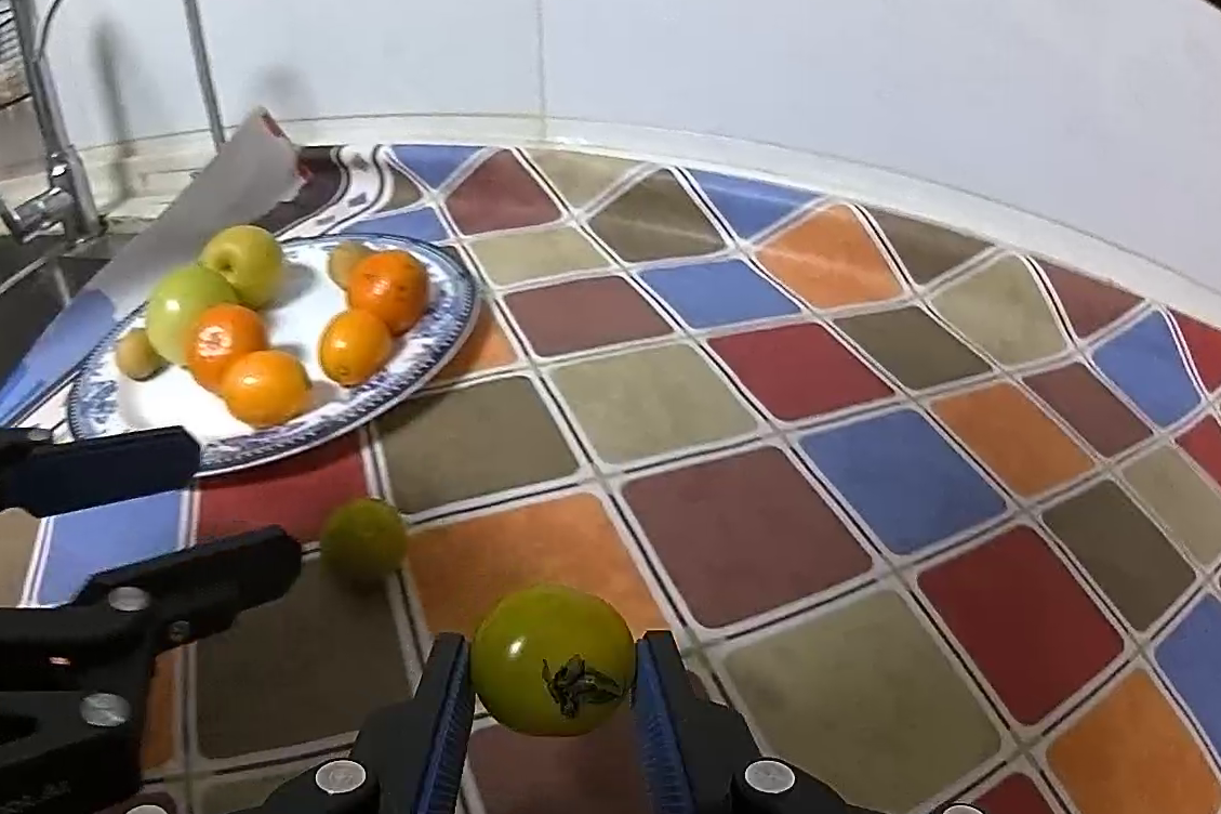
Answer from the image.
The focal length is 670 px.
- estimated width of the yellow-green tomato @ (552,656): 2.8 centimetres
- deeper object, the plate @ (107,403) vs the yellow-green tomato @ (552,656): the plate
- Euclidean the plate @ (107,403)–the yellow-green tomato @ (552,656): 28.2 centimetres
